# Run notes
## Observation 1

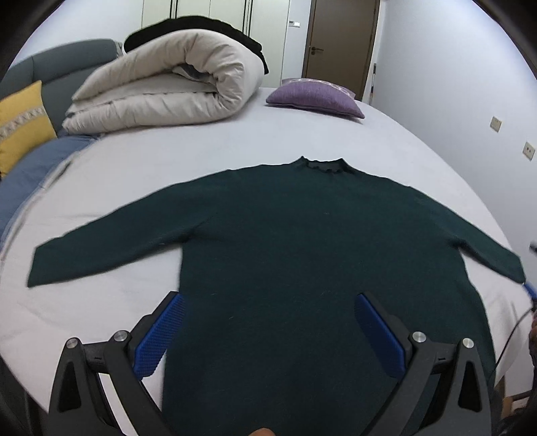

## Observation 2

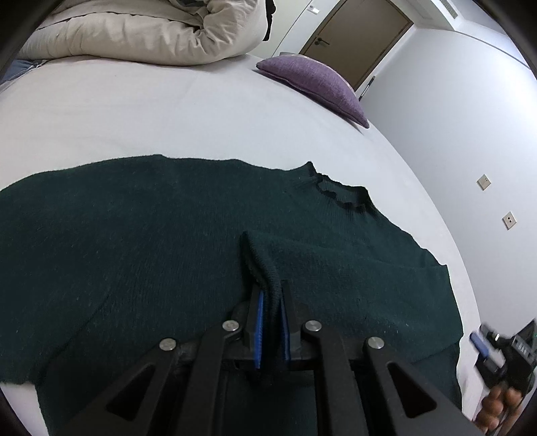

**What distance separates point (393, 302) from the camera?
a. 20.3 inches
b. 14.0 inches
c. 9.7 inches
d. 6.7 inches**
d.

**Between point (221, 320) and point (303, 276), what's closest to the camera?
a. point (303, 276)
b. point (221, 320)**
b.

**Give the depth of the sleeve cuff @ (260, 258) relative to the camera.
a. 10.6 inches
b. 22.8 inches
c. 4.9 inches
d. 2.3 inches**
c.

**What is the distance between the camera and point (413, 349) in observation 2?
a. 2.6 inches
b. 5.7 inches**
b.

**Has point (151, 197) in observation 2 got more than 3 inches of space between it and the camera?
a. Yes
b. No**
a.

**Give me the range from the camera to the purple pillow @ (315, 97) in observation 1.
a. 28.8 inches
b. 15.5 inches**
a.

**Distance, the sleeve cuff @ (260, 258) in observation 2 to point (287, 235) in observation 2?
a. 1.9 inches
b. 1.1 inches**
a.

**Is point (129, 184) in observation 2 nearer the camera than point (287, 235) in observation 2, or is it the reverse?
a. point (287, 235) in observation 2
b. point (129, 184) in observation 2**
b.

